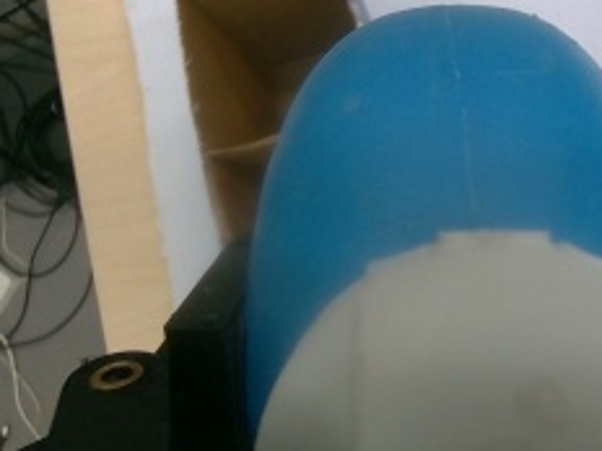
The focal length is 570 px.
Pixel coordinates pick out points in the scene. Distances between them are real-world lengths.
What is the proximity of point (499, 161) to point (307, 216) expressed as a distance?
0.093 ft

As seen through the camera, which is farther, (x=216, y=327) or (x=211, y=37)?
(x=211, y=37)

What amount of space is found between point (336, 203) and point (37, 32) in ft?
4.627

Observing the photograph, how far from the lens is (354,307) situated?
67 millimetres

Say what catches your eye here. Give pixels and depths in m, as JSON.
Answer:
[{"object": "box", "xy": [250, 73], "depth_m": 0.433}, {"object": "white cap", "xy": [509, 395], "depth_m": 0.057}]

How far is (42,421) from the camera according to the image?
1386 mm

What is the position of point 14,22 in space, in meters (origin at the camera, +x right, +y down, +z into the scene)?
(-0.615, -0.443, 1.327)

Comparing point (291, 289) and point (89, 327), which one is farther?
point (89, 327)

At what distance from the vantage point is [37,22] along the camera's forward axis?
1.308 m

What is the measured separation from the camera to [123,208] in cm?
55.0

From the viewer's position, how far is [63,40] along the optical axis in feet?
1.864

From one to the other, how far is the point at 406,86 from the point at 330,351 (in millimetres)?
44

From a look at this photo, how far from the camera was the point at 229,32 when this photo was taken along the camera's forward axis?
39.5 centimetres

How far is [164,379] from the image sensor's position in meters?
0.082

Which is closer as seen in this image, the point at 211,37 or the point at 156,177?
the point at 211,37

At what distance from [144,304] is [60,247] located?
90.6 cm

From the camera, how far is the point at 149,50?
53.0 cm

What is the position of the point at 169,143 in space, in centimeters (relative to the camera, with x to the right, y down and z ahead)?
(-11.3, -7.2, 52.1)
